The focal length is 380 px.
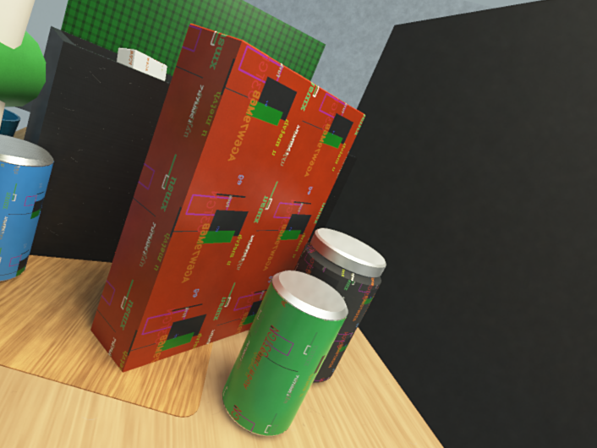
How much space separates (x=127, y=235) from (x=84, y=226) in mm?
144

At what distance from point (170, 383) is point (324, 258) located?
0.174 m

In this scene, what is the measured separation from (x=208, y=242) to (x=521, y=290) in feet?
1.578

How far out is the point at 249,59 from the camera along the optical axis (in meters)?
0.254

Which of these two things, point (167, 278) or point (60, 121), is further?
point (60, 121)

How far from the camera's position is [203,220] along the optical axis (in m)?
0.294

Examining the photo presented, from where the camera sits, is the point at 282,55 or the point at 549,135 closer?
the point at 549,135

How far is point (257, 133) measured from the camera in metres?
0.294

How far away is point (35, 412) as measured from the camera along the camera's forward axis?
25.0 centimetres

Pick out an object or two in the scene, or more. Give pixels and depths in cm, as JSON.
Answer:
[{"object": "box", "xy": [220, 199], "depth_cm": 29.7}, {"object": "can", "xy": [282, 352], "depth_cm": 28.8}]

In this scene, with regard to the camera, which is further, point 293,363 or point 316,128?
point 316,128

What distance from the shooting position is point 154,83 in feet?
1.271

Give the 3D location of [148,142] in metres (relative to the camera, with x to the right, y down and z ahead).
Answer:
(-0.164, -0.089, 0.410)

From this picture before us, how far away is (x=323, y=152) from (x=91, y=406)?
11.30 inches

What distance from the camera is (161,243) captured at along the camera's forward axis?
283mm

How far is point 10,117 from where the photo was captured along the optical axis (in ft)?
1.704

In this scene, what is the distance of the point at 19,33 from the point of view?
22.9 cm

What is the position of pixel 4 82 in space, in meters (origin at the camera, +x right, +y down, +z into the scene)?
(-0.182, -0.088, 0.228)
